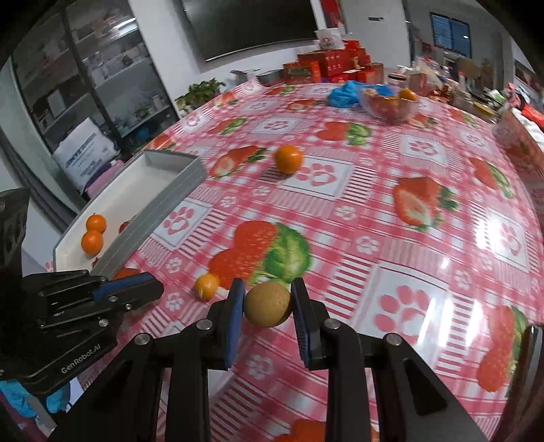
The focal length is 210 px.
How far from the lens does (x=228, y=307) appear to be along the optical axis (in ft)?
0.299

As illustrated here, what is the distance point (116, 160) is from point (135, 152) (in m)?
0.382

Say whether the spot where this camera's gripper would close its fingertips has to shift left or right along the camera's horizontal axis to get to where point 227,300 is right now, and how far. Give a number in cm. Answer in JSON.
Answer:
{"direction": "left", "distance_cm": 2.0}

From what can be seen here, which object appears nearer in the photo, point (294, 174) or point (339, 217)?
point (339, 217)

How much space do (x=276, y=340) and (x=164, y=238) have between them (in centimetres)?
17.5

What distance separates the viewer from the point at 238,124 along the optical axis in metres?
0.400

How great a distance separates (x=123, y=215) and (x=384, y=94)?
54.3cm

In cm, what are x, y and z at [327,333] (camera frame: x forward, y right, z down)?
(7.4, 2.4, 4.0)

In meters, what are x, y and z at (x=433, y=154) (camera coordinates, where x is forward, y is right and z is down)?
(0.209, 0.235, -0.110)

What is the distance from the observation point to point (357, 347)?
62 mm

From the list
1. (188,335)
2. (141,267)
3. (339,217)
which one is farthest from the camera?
(141,267)

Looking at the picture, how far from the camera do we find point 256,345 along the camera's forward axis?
133 mm

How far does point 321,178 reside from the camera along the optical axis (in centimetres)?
22.5

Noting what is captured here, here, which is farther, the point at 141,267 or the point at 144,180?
the point at 144,180

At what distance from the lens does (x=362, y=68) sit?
1.830 meters

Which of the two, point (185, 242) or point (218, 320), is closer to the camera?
point (218, 320)

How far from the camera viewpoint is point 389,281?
0.135m

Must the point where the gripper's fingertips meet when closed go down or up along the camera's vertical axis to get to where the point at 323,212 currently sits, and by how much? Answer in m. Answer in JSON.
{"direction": "up", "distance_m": 0.056}

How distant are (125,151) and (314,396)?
1.619 m

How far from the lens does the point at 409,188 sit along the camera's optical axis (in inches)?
7.25

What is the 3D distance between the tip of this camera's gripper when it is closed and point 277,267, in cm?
4.1

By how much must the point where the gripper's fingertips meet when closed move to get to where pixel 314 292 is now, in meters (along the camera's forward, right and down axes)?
(0.019, 0.034, 0.008)

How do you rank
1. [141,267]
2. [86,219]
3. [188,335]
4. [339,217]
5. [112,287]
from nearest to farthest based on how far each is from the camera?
[188,335] < [112,287] < [339,217] < [141,267] < [86,219]

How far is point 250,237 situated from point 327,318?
4.89 inches

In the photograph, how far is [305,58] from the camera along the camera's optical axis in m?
1.579

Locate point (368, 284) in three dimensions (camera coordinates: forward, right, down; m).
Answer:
(0.140, 0.076, 0.039)

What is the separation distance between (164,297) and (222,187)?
153mm
